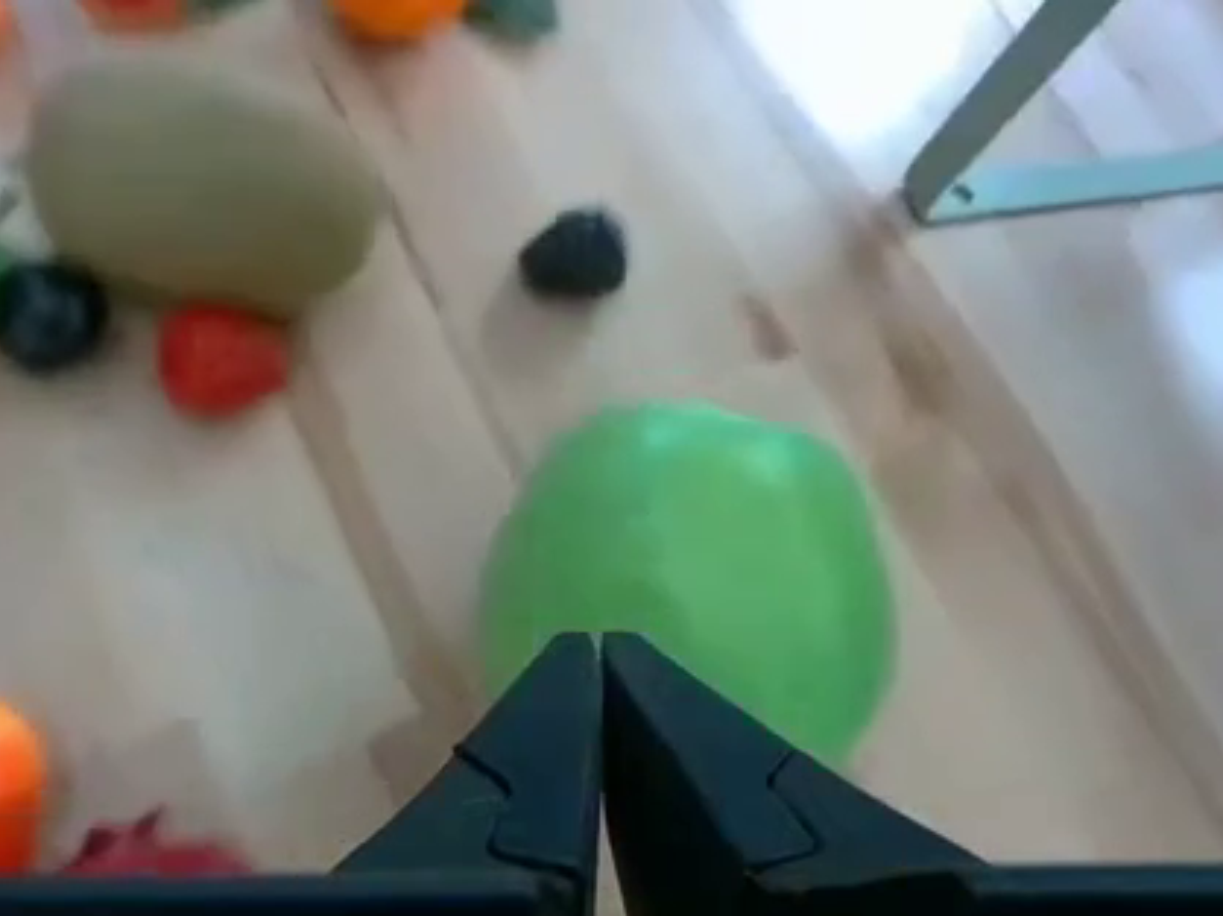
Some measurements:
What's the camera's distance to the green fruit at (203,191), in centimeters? approximately 19.1 cm
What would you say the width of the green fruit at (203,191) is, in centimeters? approximately 4.6 cm
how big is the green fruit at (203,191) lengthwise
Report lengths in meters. approximately 0.070 m
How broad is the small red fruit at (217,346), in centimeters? approximately 2.6 cm
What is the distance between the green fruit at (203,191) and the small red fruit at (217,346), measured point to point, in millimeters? approximately 32 mm
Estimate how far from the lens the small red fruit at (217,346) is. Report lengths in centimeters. approximately 20.4 cm
